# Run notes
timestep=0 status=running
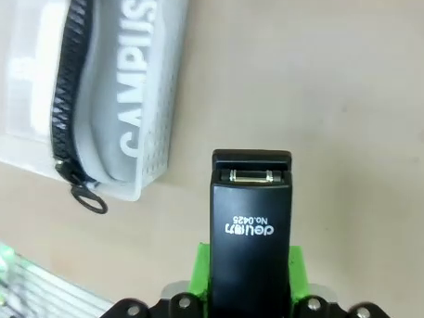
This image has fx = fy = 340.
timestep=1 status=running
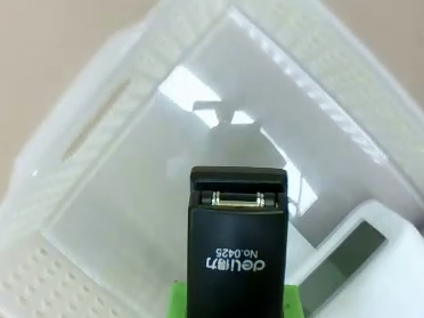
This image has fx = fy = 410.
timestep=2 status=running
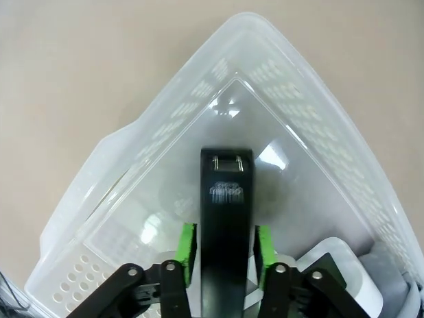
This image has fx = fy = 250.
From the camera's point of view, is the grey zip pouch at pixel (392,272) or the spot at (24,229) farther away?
The spot at (24,229)

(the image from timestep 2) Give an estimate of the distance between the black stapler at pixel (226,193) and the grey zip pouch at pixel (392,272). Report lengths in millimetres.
147 mm

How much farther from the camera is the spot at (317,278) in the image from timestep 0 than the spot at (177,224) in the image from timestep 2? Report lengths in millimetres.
129 mm

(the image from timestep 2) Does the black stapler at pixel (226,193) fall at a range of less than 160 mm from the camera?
Yes

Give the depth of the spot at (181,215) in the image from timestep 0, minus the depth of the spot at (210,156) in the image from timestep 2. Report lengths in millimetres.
221 mm

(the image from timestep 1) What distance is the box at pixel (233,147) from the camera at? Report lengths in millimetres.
246 mm

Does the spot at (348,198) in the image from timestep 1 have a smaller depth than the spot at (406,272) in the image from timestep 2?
No

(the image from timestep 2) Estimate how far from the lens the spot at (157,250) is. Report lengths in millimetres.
191 mm

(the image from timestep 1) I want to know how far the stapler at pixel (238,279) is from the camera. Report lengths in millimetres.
107 mm

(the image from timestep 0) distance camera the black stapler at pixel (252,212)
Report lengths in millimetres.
107 mm

